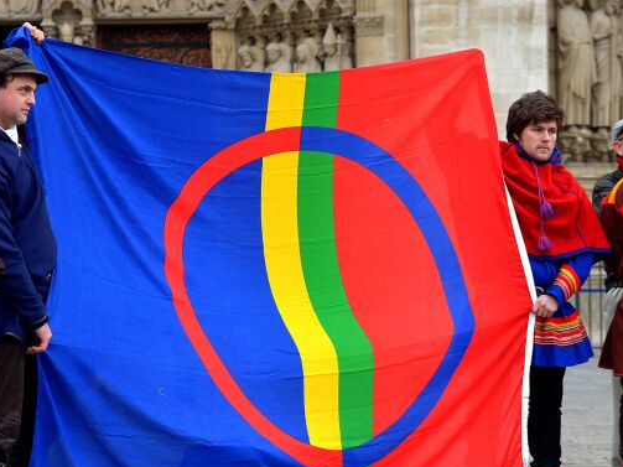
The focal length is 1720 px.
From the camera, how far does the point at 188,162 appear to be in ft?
24.3

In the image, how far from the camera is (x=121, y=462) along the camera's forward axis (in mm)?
6793

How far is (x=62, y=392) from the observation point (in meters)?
6.78

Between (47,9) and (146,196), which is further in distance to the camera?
(47,9)

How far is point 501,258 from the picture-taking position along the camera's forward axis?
7772 millimetres

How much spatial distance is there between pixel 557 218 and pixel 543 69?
31.4 feet

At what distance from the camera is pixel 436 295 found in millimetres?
7618

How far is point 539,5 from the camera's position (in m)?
17.3

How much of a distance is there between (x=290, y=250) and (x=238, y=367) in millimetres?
645

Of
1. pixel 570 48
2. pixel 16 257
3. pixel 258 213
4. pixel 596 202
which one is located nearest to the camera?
pixel 16 257

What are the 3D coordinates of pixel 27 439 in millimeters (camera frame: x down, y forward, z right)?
(812, 6789, -1120)

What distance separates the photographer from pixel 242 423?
702 centimetres

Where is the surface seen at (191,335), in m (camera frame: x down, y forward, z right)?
(0.42, 7.11, -0.50)

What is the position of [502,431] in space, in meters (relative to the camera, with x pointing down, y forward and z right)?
(0.86, 7.51, 0.83)

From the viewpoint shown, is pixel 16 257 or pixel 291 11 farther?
pixel 291 11

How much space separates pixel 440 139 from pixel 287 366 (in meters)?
1.35

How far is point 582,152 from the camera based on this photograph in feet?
58.7

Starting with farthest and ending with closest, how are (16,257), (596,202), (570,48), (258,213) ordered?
(570,48) > (596,202) > (258,213) > (16,257)

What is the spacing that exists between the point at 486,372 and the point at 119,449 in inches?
67.7

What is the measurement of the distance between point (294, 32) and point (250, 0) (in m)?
0.62

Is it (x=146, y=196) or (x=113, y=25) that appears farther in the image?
(x=113, y=25)

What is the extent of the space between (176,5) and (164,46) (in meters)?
0.52

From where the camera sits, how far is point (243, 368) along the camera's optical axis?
7124mm
